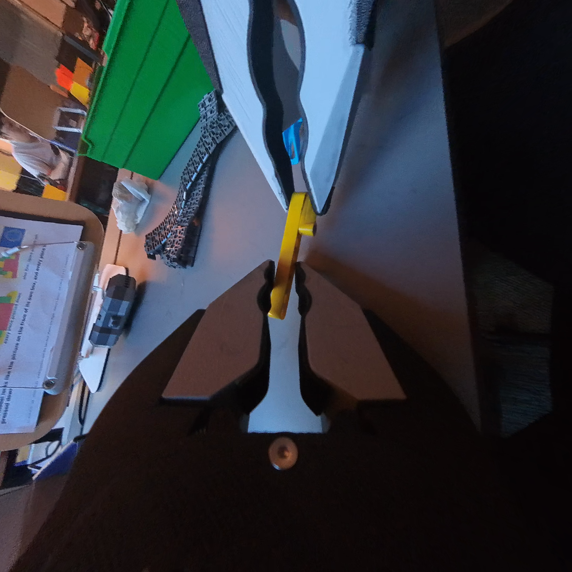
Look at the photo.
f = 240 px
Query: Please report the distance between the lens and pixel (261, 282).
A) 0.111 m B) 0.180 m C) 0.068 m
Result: A)
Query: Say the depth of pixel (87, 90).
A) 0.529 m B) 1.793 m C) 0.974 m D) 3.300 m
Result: B)
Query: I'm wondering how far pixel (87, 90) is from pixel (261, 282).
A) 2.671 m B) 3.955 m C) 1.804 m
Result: A)
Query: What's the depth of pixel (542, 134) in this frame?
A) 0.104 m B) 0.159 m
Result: B)
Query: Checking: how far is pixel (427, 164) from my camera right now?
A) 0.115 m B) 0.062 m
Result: A)
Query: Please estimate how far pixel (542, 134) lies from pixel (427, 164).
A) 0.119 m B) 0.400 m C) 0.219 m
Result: A)
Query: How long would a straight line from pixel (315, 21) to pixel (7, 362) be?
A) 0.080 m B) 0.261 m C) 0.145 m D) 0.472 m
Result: D)
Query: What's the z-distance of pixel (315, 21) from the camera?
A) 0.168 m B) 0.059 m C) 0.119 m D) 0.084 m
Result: D)
